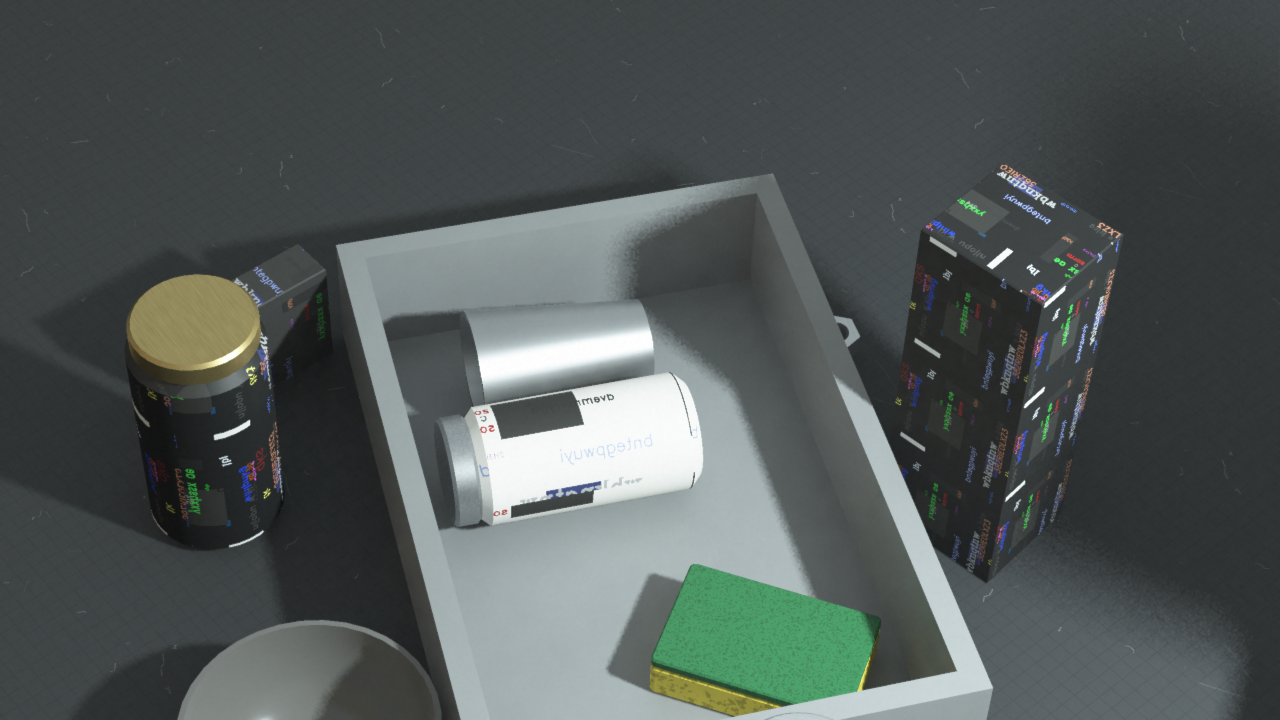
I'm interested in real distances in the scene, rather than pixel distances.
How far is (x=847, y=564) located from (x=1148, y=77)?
18.38 inches

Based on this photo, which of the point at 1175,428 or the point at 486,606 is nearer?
the point at 486,606

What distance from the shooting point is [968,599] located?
4.779ft

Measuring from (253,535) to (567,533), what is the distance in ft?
0.564

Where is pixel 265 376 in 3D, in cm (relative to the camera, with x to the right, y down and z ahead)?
(-19.6, 0.9, 139.6)

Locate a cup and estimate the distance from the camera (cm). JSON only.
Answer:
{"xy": [553, 348], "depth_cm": 149.1}

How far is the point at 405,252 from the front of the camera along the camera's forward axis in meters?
1.521

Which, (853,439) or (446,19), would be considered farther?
(446,19)

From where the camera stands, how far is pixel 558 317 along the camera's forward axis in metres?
1.501

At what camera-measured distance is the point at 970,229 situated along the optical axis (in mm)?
1335

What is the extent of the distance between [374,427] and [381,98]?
31.3 cm

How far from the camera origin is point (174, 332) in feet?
4.498

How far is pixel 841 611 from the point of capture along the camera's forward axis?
1.409 meters

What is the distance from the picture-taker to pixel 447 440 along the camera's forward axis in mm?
1437

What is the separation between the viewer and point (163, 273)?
5.273ft

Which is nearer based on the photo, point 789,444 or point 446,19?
point 789,444

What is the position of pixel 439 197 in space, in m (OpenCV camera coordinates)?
(-0.124, -0.101, 1.658)

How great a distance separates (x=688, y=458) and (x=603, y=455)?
0.157ft
